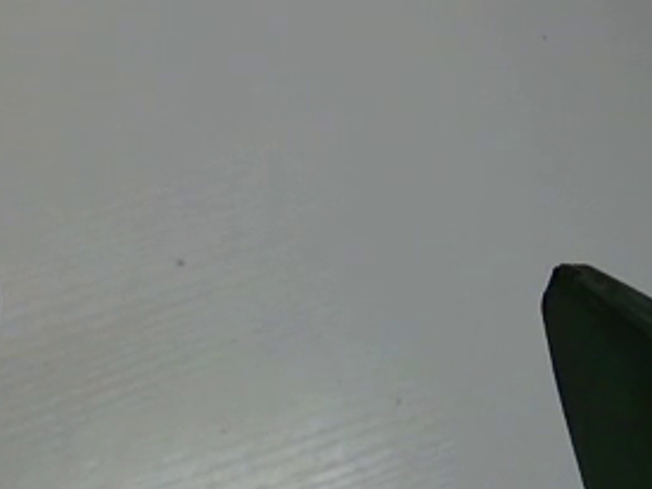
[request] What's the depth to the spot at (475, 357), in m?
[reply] 0.333
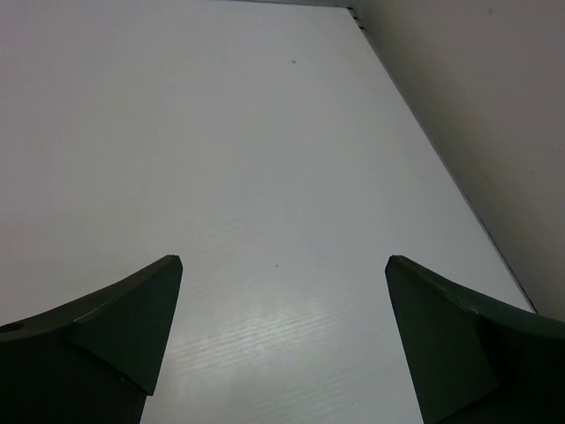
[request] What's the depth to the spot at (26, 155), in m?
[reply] 0.346
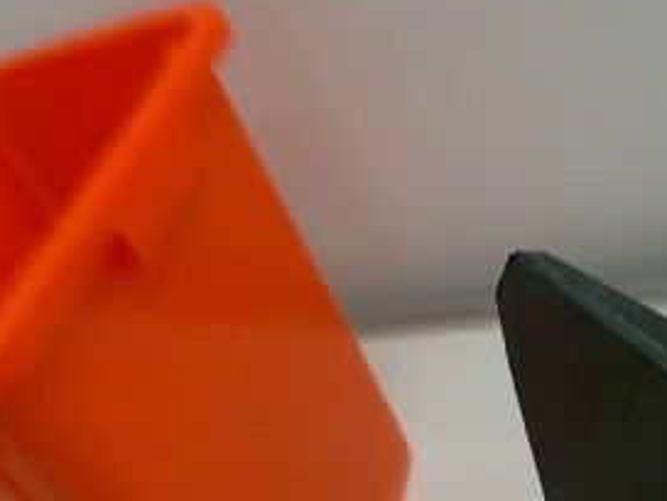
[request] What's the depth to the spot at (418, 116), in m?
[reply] 0.754
